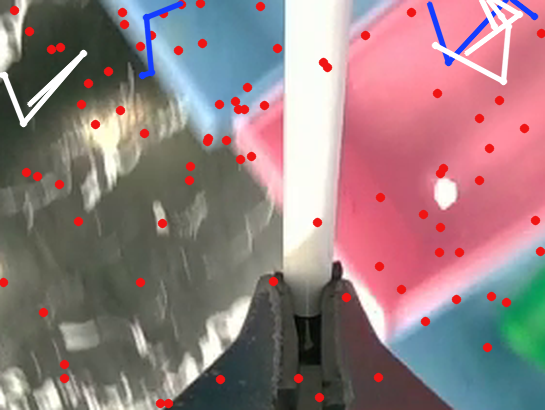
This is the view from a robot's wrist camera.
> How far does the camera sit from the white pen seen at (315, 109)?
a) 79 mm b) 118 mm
b
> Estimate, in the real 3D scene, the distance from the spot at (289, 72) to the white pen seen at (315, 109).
7 mm.
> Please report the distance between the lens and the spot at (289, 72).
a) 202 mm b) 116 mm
b
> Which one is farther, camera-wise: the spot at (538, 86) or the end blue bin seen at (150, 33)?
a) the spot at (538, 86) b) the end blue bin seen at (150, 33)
a
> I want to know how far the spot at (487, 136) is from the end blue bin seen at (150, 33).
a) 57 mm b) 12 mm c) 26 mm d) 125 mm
d
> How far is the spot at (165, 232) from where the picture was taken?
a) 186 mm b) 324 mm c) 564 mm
b
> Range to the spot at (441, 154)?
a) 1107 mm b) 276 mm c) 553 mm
b
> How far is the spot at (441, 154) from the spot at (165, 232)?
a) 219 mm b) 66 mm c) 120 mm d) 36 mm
c
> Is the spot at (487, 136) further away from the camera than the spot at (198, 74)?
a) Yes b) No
a
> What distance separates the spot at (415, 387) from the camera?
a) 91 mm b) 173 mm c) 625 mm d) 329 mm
a
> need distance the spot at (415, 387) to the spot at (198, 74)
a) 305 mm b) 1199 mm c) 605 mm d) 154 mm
d
